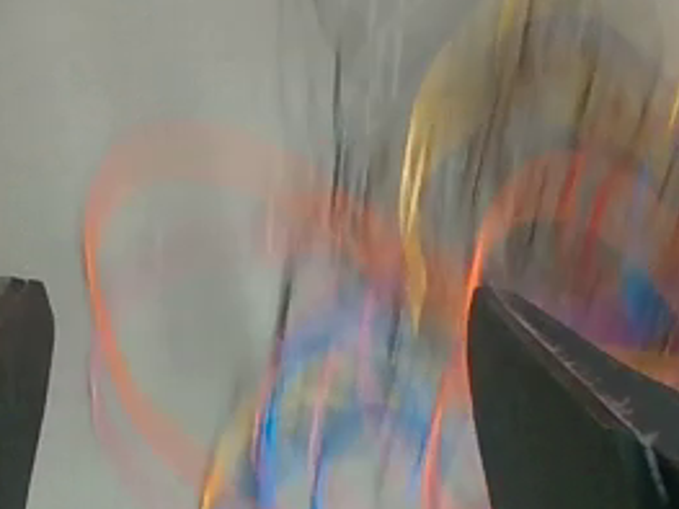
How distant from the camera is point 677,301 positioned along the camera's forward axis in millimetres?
356

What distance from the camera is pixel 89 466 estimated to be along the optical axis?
0.300 meters

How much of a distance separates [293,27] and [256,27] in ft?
0.039

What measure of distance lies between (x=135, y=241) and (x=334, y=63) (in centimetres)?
8.7

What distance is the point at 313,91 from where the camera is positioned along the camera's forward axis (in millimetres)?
326

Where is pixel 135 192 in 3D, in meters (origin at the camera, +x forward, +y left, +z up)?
(0.308, 0.063, 0.019)

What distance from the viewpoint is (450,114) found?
1.108ft

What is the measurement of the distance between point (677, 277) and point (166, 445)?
0.182 metres

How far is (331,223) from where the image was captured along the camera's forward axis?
12.77 inches

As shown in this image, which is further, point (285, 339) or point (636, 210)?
point (636, 210)

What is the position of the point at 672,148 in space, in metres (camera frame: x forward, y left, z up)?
(0.360, -0.116, 0.037)

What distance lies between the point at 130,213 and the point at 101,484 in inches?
3.19

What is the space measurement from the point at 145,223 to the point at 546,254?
0.133 metres

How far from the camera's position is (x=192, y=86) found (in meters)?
0.315

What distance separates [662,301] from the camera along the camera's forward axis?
0.354m

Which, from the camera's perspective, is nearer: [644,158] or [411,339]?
[411,339]

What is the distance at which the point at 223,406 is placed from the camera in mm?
312

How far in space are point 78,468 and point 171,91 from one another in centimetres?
11.7

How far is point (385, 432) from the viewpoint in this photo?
32.5 cm

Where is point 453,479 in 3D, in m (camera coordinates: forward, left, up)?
(0.330, -0.036, -0.071)
